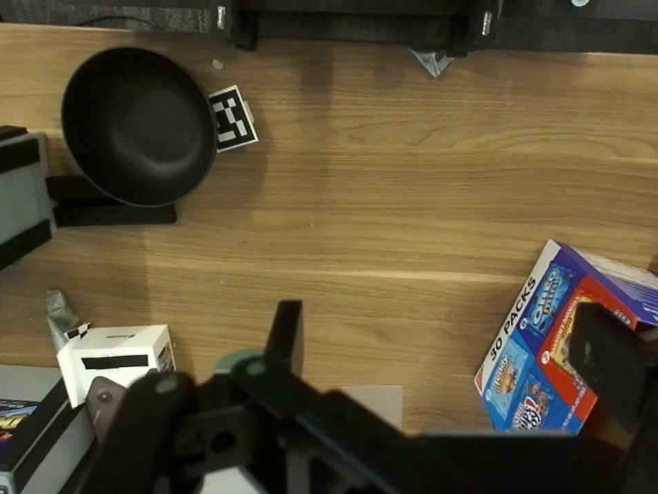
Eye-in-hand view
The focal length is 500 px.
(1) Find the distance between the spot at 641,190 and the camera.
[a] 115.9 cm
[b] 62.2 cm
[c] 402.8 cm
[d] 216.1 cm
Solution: b
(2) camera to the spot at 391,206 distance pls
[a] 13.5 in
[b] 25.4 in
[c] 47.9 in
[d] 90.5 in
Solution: b
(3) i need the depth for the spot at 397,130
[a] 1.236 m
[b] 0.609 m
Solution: b
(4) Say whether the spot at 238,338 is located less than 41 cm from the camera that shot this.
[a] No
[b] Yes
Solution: a
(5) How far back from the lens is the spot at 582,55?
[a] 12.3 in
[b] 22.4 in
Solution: b
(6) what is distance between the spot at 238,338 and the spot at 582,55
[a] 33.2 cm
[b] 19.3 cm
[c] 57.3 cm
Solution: c
